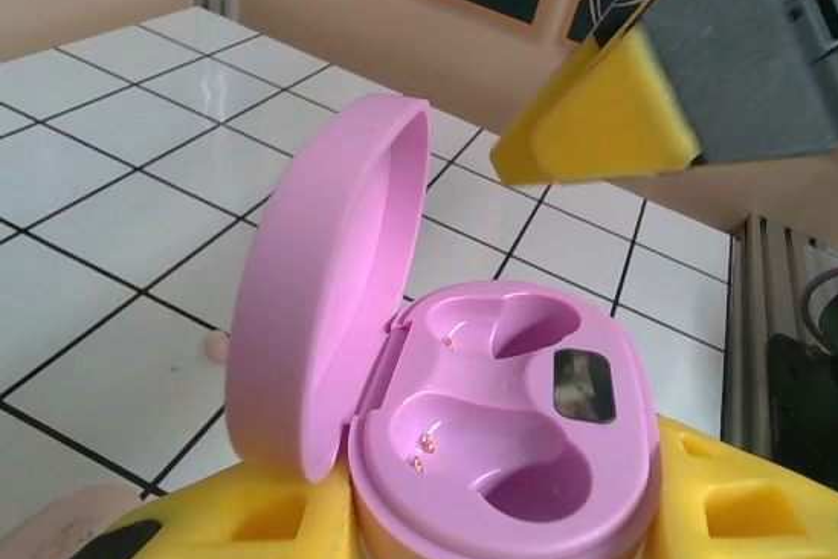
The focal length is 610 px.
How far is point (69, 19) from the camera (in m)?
0.62
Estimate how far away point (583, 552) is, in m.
0.06
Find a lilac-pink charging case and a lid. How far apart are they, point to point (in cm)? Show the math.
Lilac-pink charging case: at (408, 374), depth ≈ 8.5 cm
Lid: at (324, 280), depth ≈ 5.8 cm
Offset in the image plane ≈ 1.6 cm
Depth offset = 8.5 - 5.8 = 2.7 cm
Straight-line distance = √(offset in the image plane² + depth offset²) = √(1.6² + 2.7²) = 3.1 cm
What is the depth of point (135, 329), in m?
0.38
